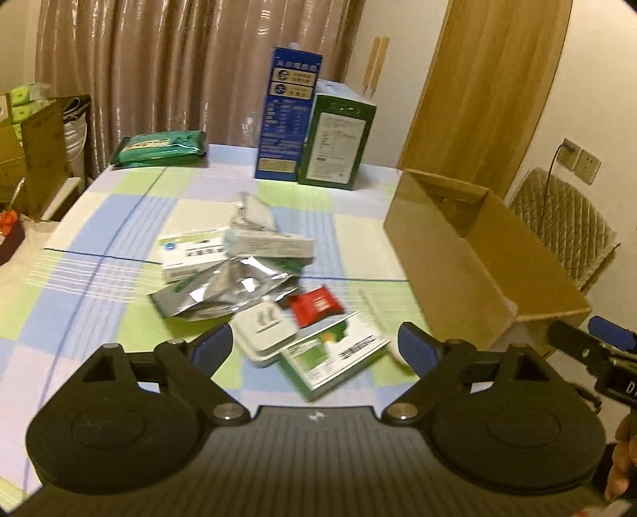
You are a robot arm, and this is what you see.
What's the depth of the point at (325, 236) in this frame? Roughly is fine. Spell it out.
Answer:
fifty centimetres
checking depth order, the point at (469, 124) or the point at (393, 224) nearer the camera?
Answer:
the point at (393, 224)
Need the closer of the point at (220, 78) and the point at (363, 401) to the camera.
Answer:
the point at (363, 401)
how far away is the point at (268, 371) from the camera in this shot
Roughly is fine. Spell it out.
Answer:
twenty-nine centimetres
If I drew a straight line from the point at (393, 224) to the point at (220, 78), how long would it be? Roughly is fine. Spell it out.
Answer:
one hundred twenty-five centimetres
Where along the depth axis is the point at (164, 204), counting from the camera? Roughly is fine. Spell it out.
Answer:
forty-seven centimetres
